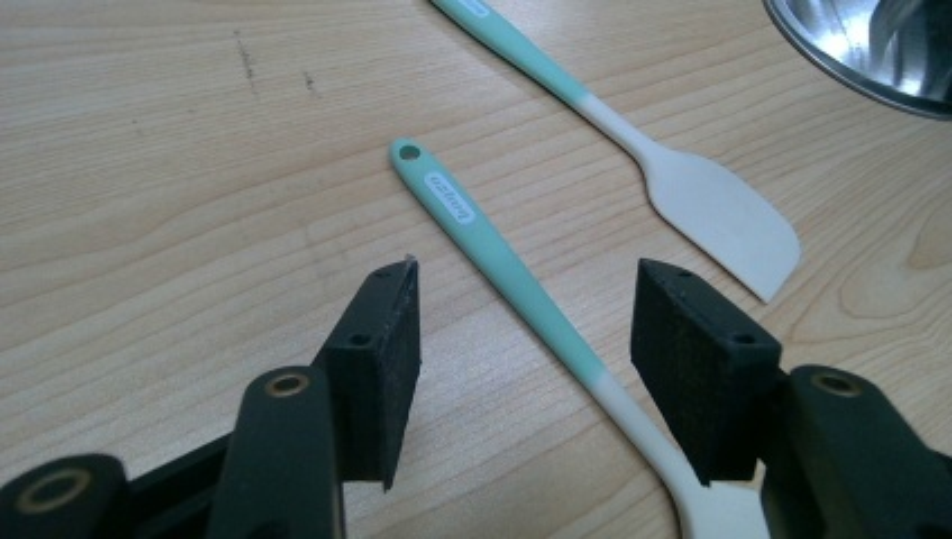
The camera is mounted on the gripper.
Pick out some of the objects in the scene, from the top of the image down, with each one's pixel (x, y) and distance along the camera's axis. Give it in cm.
shiny metal bowl: [894, 52], 24.6 cm
green and white spatula: [697, 196], 19.0 cm
green and white spatula: [719, 510], 13.5 cm

